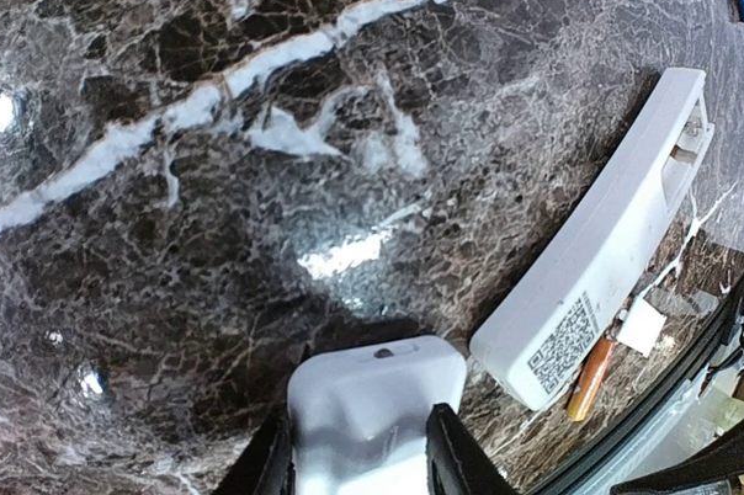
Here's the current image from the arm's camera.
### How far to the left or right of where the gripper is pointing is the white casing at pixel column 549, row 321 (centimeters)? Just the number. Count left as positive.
-5.3

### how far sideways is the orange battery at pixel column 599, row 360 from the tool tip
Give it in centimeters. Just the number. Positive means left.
-10.6

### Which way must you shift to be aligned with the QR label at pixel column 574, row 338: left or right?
right

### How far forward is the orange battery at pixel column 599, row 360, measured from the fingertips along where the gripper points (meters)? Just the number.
0.051

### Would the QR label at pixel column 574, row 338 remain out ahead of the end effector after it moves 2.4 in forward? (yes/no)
no

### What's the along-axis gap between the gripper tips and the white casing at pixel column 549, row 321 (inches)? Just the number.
0.9

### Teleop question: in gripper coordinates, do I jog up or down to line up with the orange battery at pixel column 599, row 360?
down

